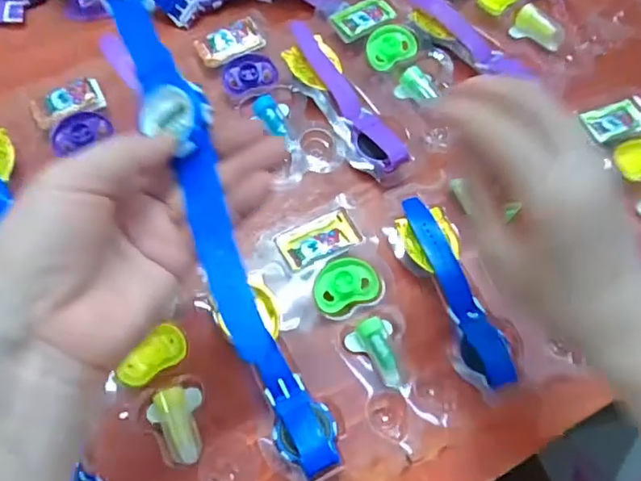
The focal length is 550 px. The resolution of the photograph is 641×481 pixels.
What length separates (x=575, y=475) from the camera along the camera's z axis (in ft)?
1.998

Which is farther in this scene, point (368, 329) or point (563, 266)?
point (368, 329)

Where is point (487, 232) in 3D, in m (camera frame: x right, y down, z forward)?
(0.082, -0.004, 0.272)

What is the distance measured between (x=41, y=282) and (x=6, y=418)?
0.049 m

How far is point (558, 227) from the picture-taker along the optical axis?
24.4cm

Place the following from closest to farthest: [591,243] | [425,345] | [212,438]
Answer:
[591,243] < [212,438] < [425,345]

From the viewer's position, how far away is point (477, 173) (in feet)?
0.880

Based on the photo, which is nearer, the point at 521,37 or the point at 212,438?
the point at 212,438

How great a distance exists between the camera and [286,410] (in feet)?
1.125

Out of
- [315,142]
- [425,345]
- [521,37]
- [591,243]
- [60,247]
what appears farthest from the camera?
[521,37]

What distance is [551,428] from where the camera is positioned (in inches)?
14.12

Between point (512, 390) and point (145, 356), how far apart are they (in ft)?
0.790

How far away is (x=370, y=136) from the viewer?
0.429 meters

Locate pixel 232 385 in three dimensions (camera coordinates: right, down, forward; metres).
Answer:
(-0.058, 0.095, 0.360)

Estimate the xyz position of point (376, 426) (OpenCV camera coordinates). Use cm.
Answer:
(3.7, 12.2, 36.1)

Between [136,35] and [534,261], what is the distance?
0.229 meters

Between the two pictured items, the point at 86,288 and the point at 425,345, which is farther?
the point at 425,345

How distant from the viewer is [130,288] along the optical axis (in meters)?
0.232

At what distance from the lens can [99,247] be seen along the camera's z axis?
0.226 meters

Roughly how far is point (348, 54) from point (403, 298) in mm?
224

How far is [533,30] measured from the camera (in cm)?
50.5

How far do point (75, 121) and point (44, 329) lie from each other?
266mm

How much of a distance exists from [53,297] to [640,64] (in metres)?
0.526
